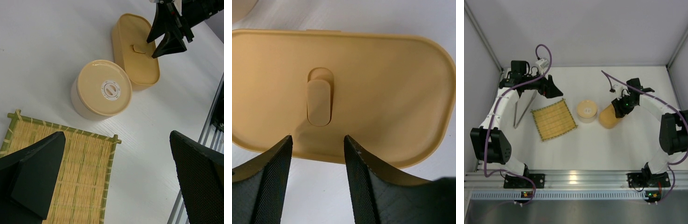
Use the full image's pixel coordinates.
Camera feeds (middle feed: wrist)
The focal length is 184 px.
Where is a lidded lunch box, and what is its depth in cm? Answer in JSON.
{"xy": [396, 93], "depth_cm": 13.0}
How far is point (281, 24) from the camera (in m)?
0.170
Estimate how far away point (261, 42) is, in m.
0.132
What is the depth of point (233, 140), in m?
0.164
